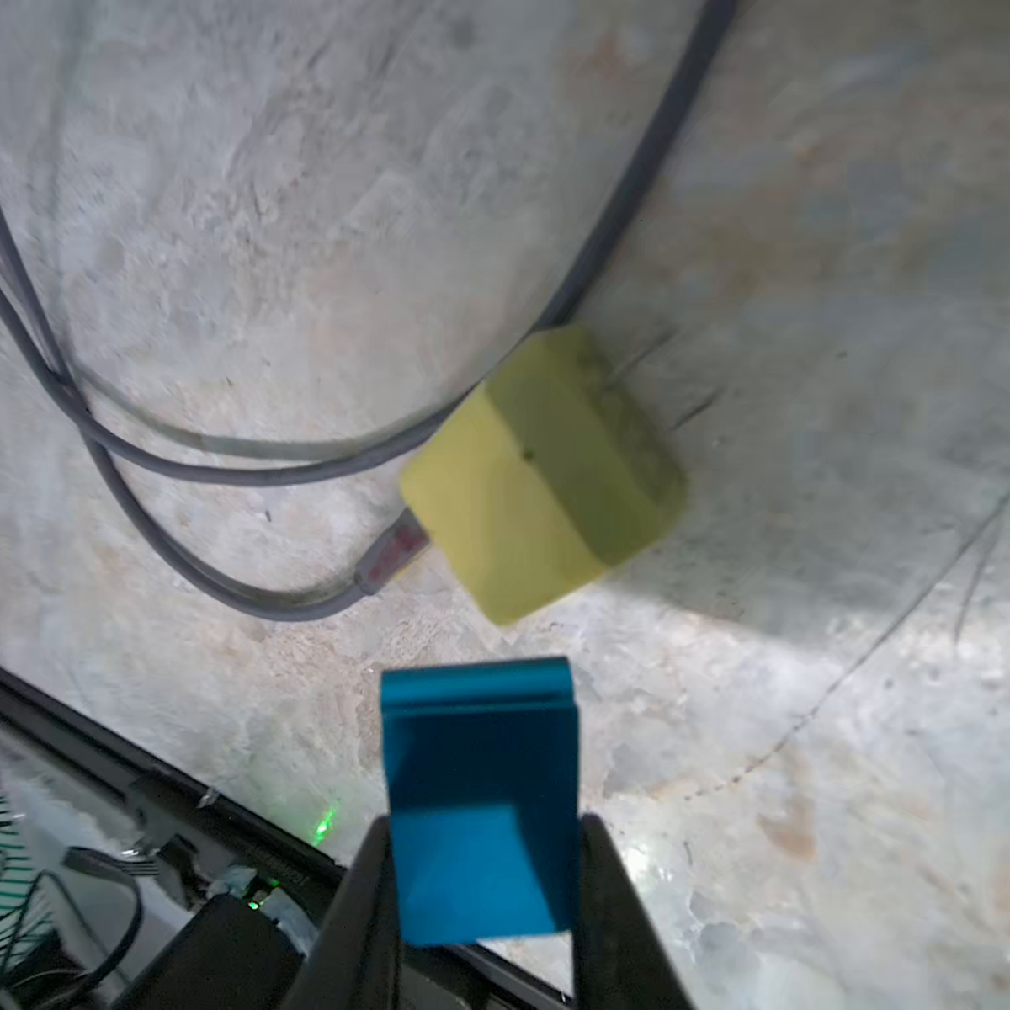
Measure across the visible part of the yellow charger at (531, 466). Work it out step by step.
Real size ≈ 3.9 cm
Endpoints: (476, 388), (607, 571)
Size in the image = √((607 - 476)² + (571 - 388)²) = 225 px
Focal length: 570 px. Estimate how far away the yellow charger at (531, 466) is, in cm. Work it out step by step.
Distance from the camera = focal length × real size / size in the image = 570 × 3.9 / 225 = 9.9 cm
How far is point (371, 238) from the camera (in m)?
0.134
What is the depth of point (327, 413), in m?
0.157
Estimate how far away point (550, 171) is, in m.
0.111
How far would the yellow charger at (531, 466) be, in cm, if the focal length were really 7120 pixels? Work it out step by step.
Distance from the camera = focal length × real size / size in the image = 7120 × 3.9 / 225 = 123.4 cm
